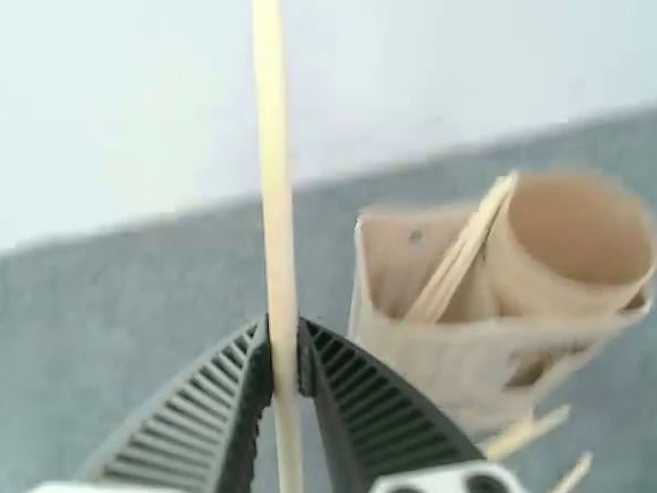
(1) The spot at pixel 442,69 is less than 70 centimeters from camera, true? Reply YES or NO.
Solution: YES
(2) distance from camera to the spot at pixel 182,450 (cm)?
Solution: Approximately 8.4 centimeters
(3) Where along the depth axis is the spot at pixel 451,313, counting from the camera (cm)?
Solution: Approximately 32.4 centimeters
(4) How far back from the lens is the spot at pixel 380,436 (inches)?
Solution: Approximately 3.5 inches
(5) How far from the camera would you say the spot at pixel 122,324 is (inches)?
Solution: Approximately 16.5 inches
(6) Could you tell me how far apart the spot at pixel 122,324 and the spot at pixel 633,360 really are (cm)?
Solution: Approximately 42.2 centimeters
